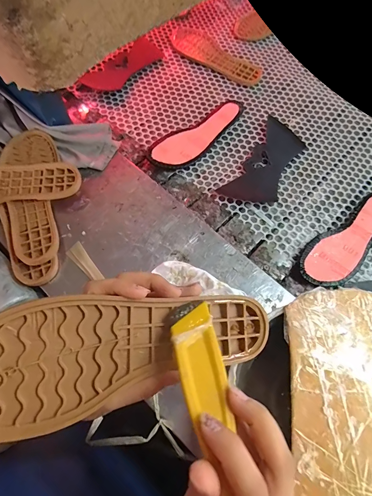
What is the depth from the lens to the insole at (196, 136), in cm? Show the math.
Edges: (150, 160), (243, 108)
Actual size across the view ~ 20.4 cm
Size in the image = sqrt((243 - 150)**2 + (160 - 108)**2) = 107 px
Focal length ~ 290 px
Distance from the camera = focal length * actual size / size in the image = 290 * 20.4 / 107 = 55.3 cm
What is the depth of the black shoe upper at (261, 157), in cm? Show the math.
Edges: (283, 123), (229, 198)
Actual size across the view ~ 17.2 cm
Size in the image = sqrt((283 - 229)**2 + (198 - 123)**2) = 92 px
Distance from the camera = focal length * actual size / size in the image = 290 * 17.2 / 92 = 54.2 cm
